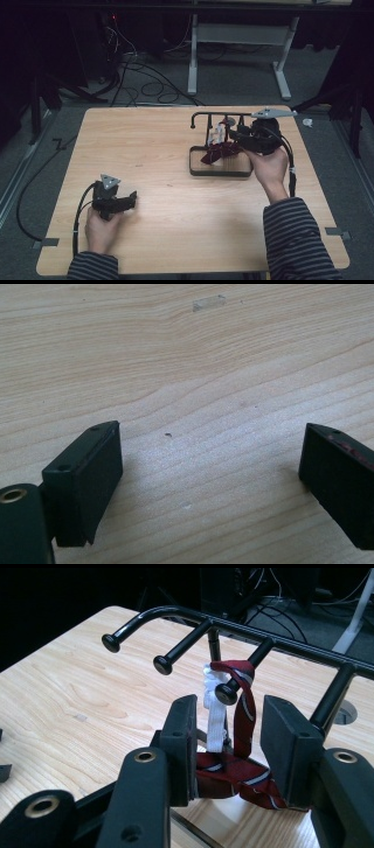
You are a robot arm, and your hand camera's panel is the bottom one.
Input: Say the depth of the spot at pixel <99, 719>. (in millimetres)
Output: ~388 millimetres
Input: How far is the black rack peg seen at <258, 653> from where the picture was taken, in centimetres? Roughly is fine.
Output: ~14 centimetres
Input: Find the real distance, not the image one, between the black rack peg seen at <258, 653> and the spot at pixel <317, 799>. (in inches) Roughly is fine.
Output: ~3 inches
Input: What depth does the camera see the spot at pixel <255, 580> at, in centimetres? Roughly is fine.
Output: ~172 centimetres
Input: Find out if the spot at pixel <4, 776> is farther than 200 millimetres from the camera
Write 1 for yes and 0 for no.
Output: 1
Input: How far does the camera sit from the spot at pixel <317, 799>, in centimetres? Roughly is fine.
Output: ~7 centimetres
